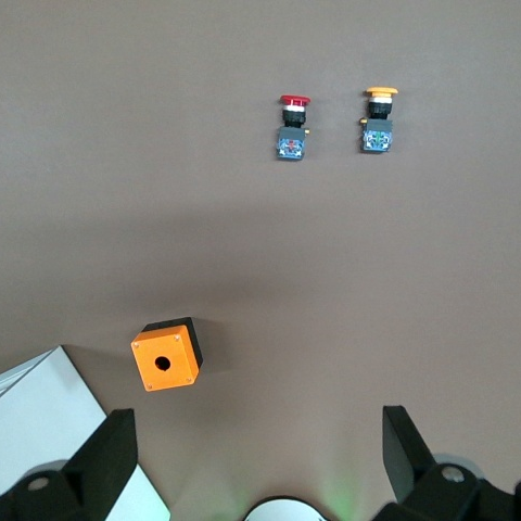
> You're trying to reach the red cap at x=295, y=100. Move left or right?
right
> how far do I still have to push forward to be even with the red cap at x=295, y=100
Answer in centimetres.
38.6 centimetres
